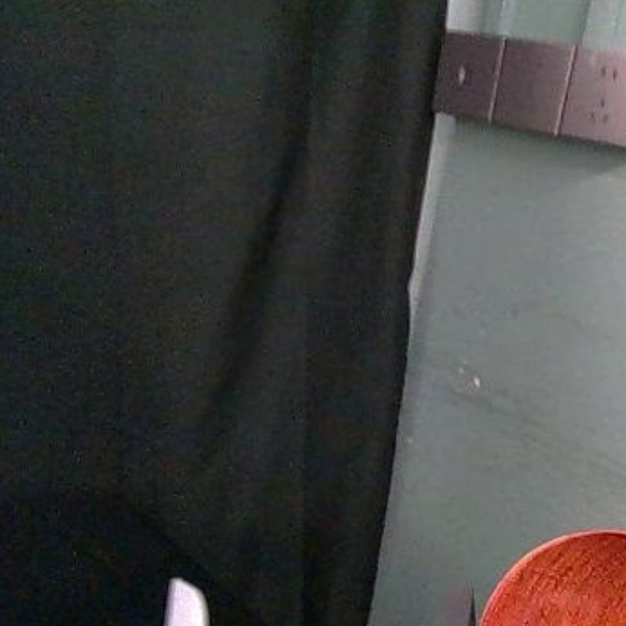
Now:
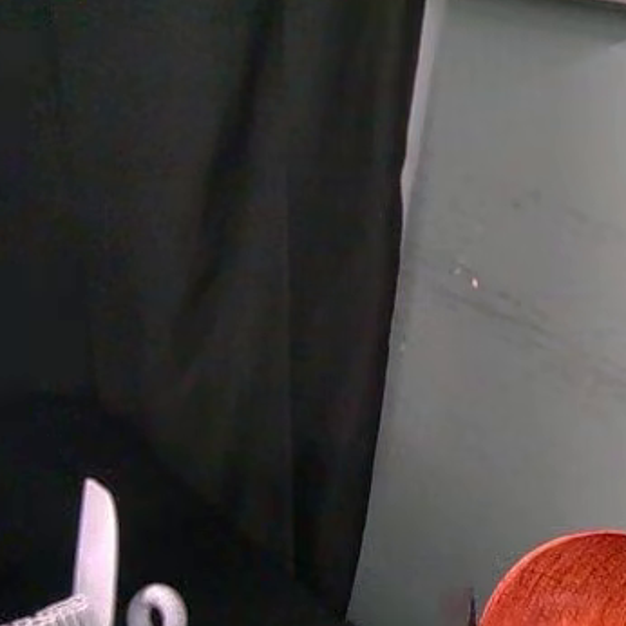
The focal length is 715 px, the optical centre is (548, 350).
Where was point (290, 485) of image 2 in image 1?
[300, 573]
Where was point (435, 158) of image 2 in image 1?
[440, 268]
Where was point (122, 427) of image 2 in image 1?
[148, 521]
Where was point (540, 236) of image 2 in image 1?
[536, 338]
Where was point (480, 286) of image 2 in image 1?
[481, 385]
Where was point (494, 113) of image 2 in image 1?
[494, 229]
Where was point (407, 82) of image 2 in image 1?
[416, 202]
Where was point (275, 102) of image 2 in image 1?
[298, 222]
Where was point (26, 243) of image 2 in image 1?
[72, 353]
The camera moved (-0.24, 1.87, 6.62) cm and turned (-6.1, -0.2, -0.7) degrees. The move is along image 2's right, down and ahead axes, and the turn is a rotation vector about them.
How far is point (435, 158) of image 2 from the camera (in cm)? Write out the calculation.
Match in image 1: (440, 268)
Lens distortion: small
Without the rotation = (440, 268) rotated by (6.1, 0.2, 0.7) degrees = (442, 188)
Shift in y = 188 - 158 = 30 px
Pixels from centre = 188 - 350 = -162 px
Depth = (focal length × move down - pixels from centre × move ahead) / shift = (715 × 1.87 - (-162) × 6.62) / 30 = (1337.05 - (-1072.44)) / 30 = 2409.49 / 30 = 80.3 cm
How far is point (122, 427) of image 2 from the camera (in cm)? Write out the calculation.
Match in image 1: (148, 521)
Lens distortion: small
Without the rotation = (148, 521) rotated by (6.1, 0.2, 0.7) degrees = (157, 437)
Shift in x = 157 - 122 = 35 px
Pixels from centre = 157 - 548 = -391 px
Depth = (focal length × move right - pixels from centre × move ahead) / shift = (715 × (-0.24) - (-391) × 6.62) / 35 = (-171.6 - (-2588.42)) / 35 = 2416.82 / 35 = 69.1 cm
